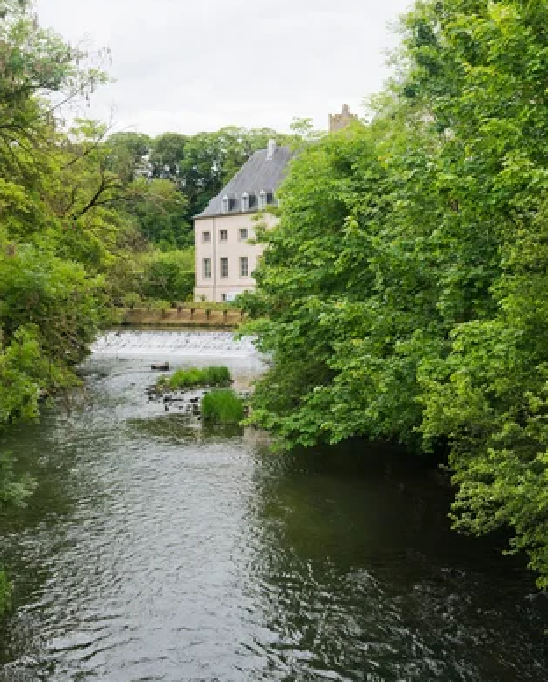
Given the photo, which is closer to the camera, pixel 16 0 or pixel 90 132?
pixel 16 0

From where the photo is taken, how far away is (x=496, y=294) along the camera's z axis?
9.68 metres

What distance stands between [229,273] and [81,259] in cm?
4650

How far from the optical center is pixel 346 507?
1586 centimetres

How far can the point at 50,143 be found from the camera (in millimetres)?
13615

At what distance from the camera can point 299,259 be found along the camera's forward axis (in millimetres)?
18731

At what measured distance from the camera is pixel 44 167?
1213 centimetres

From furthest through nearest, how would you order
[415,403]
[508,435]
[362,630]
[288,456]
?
[288,456]
[415,403]
[362,630]
[508,435]

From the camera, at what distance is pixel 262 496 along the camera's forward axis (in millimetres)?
16449

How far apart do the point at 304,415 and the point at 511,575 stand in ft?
19.0

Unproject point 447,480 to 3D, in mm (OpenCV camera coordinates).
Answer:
(3972, 3201, 17533)

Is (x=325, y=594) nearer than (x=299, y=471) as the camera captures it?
Yes

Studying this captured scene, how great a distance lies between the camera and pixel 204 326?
51571mm

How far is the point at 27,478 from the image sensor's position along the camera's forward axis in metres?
11.4

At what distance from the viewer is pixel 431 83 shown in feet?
49.8

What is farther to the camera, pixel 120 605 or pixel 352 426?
pixel 352 426

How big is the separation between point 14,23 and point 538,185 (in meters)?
7.03

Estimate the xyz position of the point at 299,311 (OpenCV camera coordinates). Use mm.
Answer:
(576, -653, 17179)

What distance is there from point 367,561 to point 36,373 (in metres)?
6.22

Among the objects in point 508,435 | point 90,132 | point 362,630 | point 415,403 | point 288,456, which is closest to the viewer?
point 508,435

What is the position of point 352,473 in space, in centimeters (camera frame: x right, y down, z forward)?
(191, 323, 1866)

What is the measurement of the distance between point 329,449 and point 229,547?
8.11 meters

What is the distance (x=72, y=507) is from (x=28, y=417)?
549 cm
